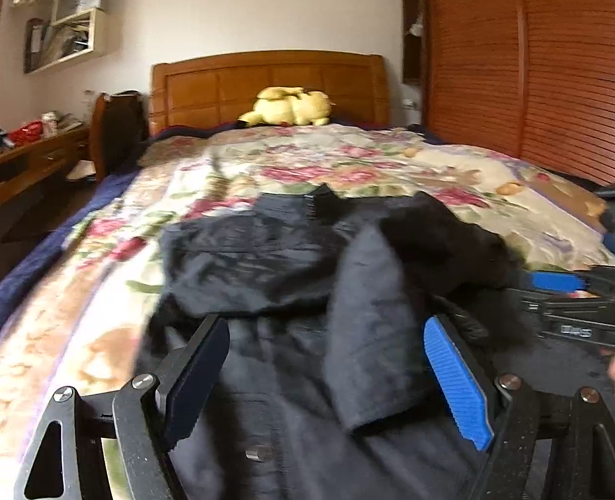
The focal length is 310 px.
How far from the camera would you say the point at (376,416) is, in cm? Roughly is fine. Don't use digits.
eighteen centimetres
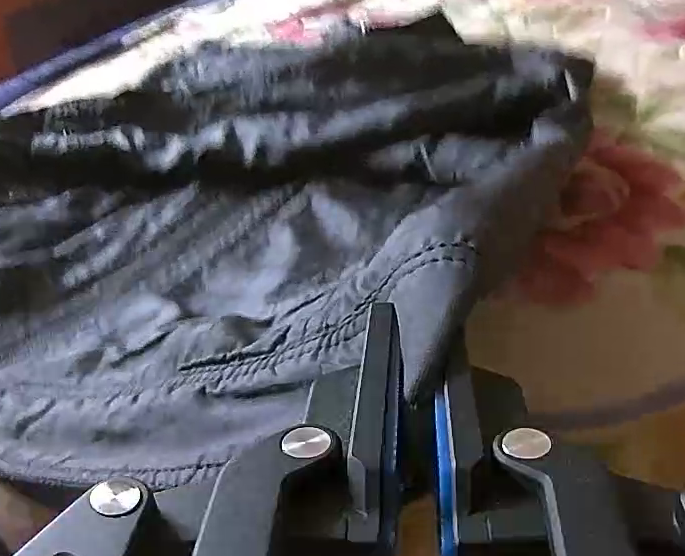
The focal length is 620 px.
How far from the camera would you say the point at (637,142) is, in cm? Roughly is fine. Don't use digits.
forty-five centimetres
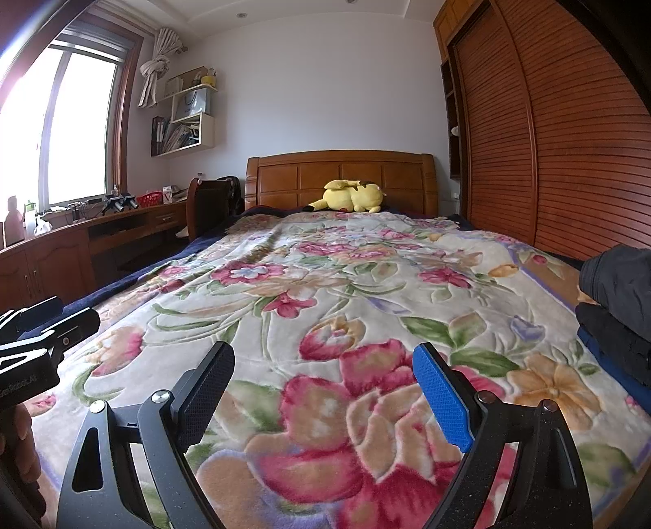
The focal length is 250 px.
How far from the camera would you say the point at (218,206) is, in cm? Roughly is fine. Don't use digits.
one hundred thirty-seven centimetres
